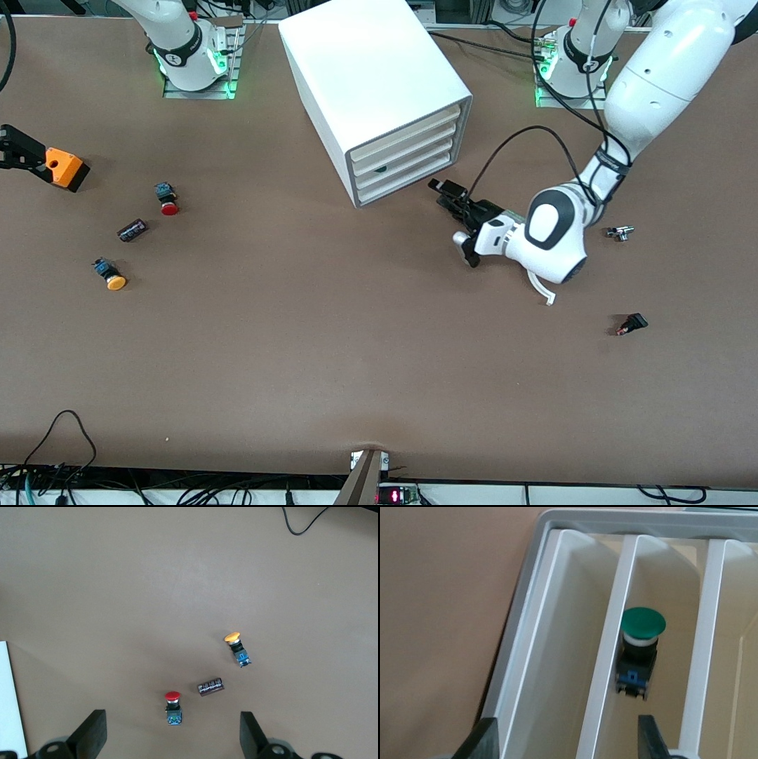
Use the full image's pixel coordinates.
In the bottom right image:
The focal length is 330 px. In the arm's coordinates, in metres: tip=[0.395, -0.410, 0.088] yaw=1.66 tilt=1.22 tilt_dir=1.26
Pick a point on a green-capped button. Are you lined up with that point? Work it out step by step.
Green-capped button: pixel (641, 651)
Going straight down, the gripper lands at: (422, 686)
Gap right in the picture ≈ 0.116 m
Gap up in the picture ≈ -0.023 m, after correcting for the viewing angle (in raw pixels, the point is above the landing spot)
Picture right, in the arm's axes = (cos(yaw), sin(yaw)) = (cos(1.66), sin(1.66)) = (-0.089, 0.996)
Picture up, in the arm's axes = (-sin(yaw), cos(yaw)) = (-0.996, -0.089)
Move = gap right × picture right + gap up × picture up = 0.116 × (-0.089, 0.996) + (-0.023) × (-0.996, -0.089) = (0.013, 0.118) m
New position = tip + move = (0.395, -0.410) + (0.013, 0.118) = (0.408, -0.292) m
Distance to move = √(0.013² + 0.118²) = 0.119 m
Lined up (within 0.02 m)? 0.119 ≥ 0.02, so no
